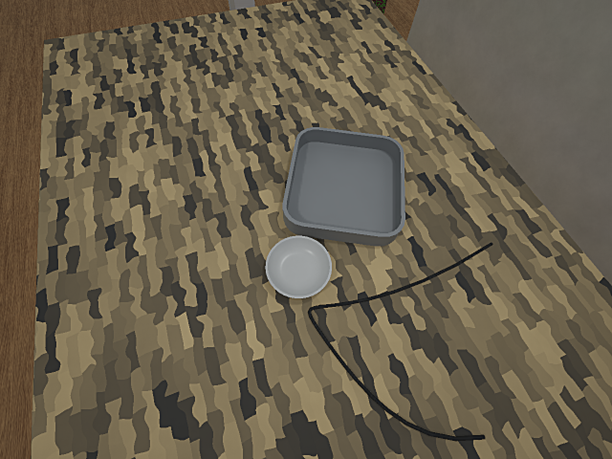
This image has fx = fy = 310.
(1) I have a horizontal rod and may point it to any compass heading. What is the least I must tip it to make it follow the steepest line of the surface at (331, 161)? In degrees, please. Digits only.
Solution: 0
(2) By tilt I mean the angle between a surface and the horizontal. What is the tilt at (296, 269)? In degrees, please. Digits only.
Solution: 0
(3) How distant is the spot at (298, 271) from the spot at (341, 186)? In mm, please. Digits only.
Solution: 164
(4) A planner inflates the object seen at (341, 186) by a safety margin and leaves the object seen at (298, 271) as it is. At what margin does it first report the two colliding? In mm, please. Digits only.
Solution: 9
